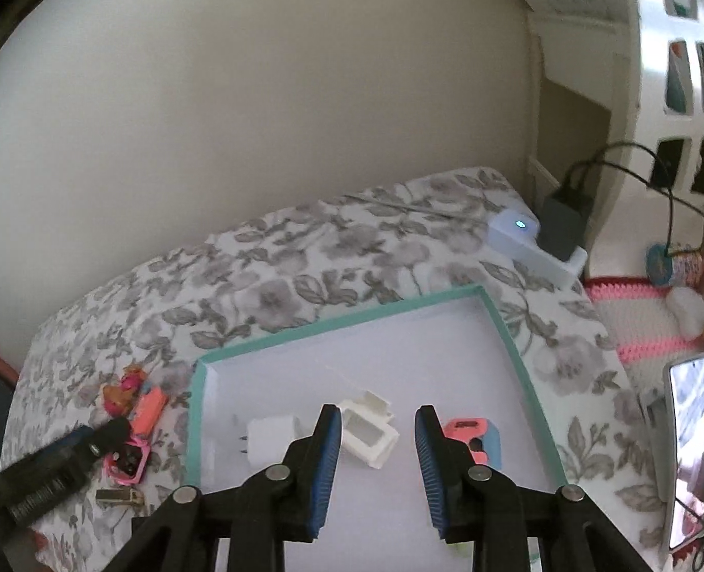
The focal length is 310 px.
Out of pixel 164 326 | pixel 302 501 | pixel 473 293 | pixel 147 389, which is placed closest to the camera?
pixel 302 501

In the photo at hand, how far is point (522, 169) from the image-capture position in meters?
0.491

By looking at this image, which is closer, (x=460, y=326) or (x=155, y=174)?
(x=460, y=326)

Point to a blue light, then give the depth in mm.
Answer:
(517, 227), 310 mm

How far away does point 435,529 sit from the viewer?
0.166 m

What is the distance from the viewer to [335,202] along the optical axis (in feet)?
1.537

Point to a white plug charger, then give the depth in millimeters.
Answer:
[270,439], 218 millimeters

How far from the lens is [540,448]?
181mm

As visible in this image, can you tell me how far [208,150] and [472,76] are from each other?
430 mm

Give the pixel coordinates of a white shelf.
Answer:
(700, 74)

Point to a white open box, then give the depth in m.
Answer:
(369, 431), 0.208 m

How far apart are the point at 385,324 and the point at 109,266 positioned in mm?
658

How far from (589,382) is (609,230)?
0.163 meters

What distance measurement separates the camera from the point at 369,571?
0.154m

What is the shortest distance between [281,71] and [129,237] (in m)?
0.435

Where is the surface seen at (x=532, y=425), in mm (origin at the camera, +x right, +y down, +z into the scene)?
(139, 104, 195)

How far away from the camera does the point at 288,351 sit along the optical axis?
297 mm

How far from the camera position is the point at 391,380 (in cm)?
25.6

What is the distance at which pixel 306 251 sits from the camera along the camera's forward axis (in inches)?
15.94

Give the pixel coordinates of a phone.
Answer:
[690,446]

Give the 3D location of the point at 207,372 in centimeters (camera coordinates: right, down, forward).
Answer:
(-15.2, 8.5, 29.3)

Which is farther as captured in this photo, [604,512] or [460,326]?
[460,326]
